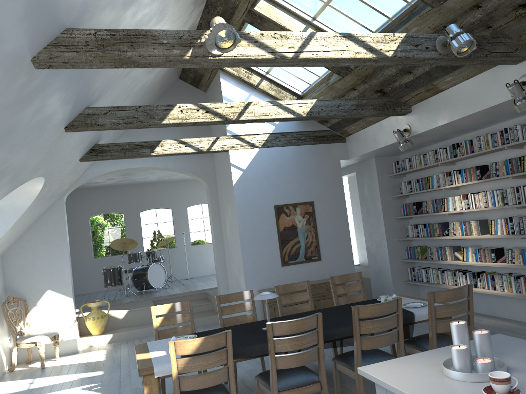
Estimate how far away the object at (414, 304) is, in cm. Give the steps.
Edges: (402, 305), (426, 304)
Real size ≈ 24.9 cm
Apparent size = √((426 − 402)² + (305 − 304)²) = 24 px
Focal length ≈ 460 px
Distance from the camera = focal length × real size ÷ apparent size = 460 × 24.9 ÷ 24 = 477.2 cm
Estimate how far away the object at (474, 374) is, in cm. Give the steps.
Edges: (442, 370), (506, 369)
Real size ≈ 32.4 cm
Apparent size = √((506 − 442)² + (370 − 369)²) = 64 px
Distance from the camera = focal length × real size ÷ apparent size = 460 × 32.4 ÷ 64 = 232.9 cm
